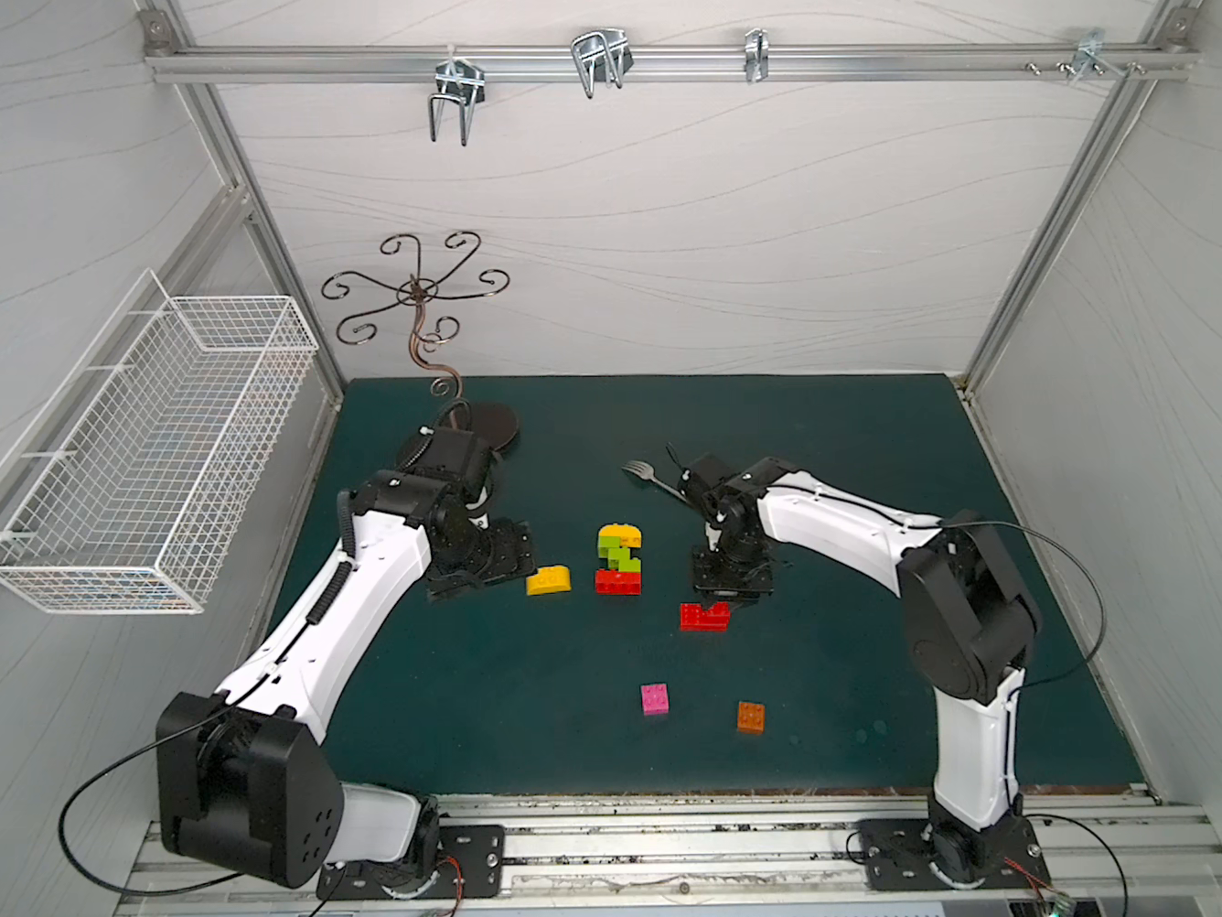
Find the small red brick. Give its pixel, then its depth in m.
(610, 582), 0.959 m
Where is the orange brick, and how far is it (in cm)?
(751, 715), 84.1 cm
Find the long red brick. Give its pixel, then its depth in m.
(697, 618), 0.922 m
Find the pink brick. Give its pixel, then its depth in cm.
(656, 698), 85.7 cm
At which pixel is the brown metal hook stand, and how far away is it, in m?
(495, 426), 1.139 m
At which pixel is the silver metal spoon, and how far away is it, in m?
(643, 470), 1.102 m
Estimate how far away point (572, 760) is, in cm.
83.0
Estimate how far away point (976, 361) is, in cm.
122.6
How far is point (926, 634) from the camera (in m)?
0.529
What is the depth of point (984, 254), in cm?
107.3
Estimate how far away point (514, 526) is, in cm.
75.8
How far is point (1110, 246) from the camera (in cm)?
93.2
